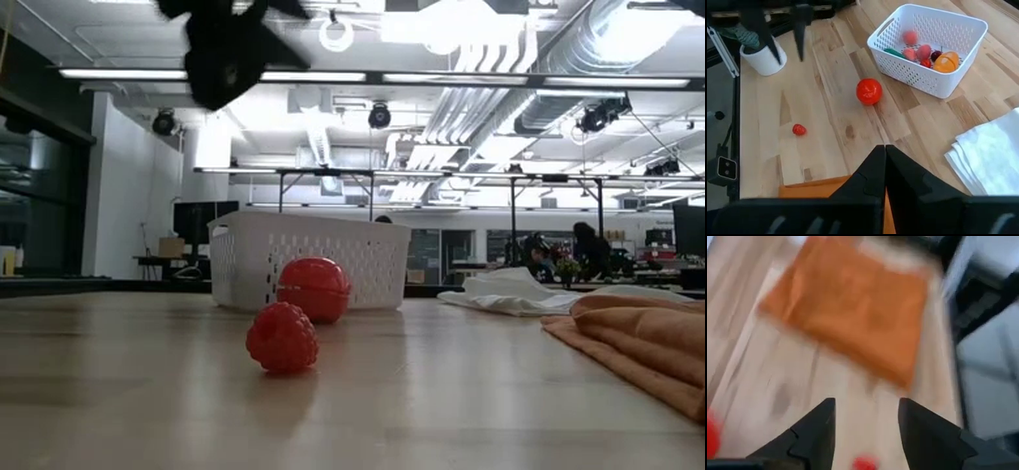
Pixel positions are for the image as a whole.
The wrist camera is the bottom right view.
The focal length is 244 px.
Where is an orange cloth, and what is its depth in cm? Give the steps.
Location: (856, 307)
Endpoints: (792, 263), (919, 334)
Span in pixels = sqrt((919 - 792)**2 + (334 - 263)**2) = 145 px
Actual span ~ 22.3 cm
Distance = focal length * actual span / span in pixels = 244 * 22.3 / 145 = 37.5 cm
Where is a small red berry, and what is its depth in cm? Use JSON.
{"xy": [865, 468], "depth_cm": 25.2}
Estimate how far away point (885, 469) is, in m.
0.27
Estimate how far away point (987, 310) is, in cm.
65.0
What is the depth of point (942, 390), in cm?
36.2
